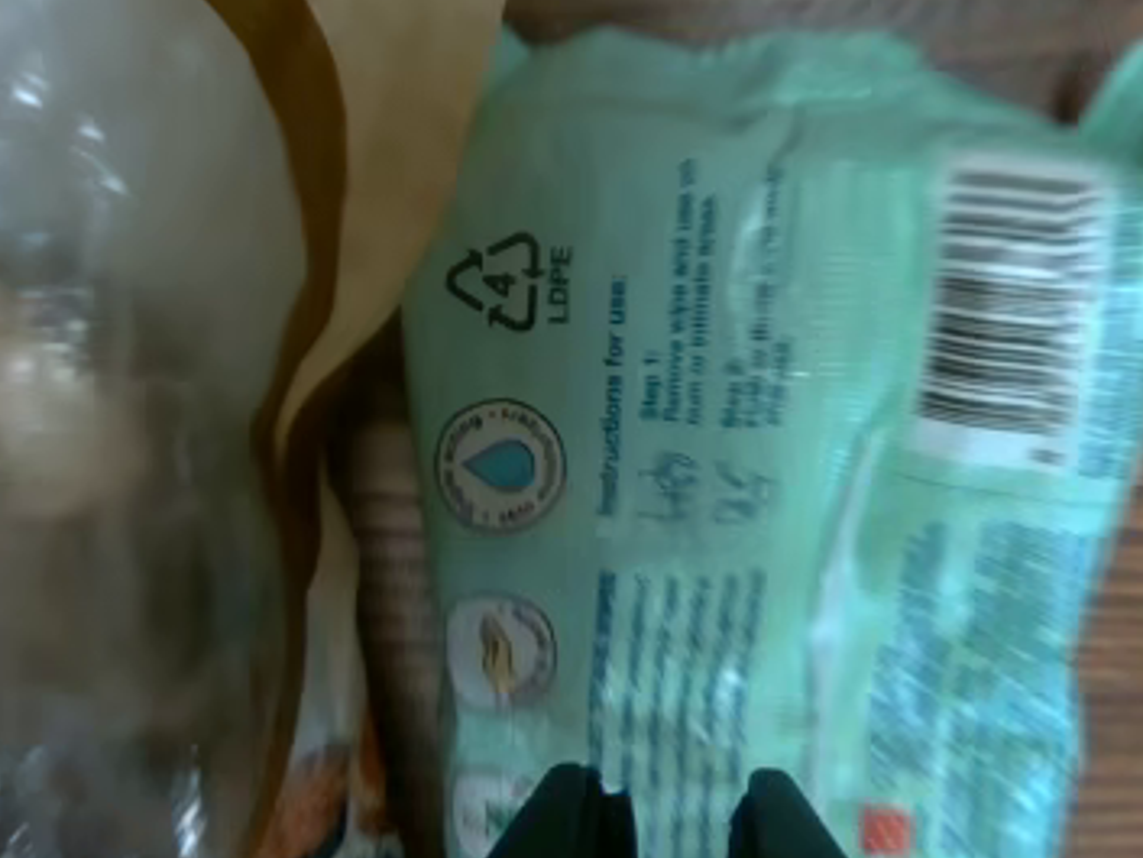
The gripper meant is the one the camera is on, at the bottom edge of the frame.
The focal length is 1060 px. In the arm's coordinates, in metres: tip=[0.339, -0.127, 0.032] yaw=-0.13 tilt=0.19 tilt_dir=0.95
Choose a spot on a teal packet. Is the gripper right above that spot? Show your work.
Teal packet: at (798, 302)
Where the gripper would land: (645, 729)
Offset right in the image ~ 0.014 m
Offset up in the image ~ 0.045 m
Image right, in the arm's axes = (cos(yaw), sin(yaw)) = (cos(-0.13), sin(-0.13)) = (0.992, -0.130)
Image up, in the arm's axes = (-sin(yaw), cos(yaw)) = (0.130, 0.992)
Move = offset right * image right + offset up * image up = 0.014 * (0.992, -0.130) + 0.045 * (0.130, 0.992) = (0.020, 0.043) m
Goal = tip + move = (0.339, -0.127) + (0.020, 0.043) = (0.359, -0.084) m
Length of the move = sqrt(0.020**2 + 0.043**2) = 0.047 m
Lined up (within 0.02 m)? 0.047 >= 0.02, so no
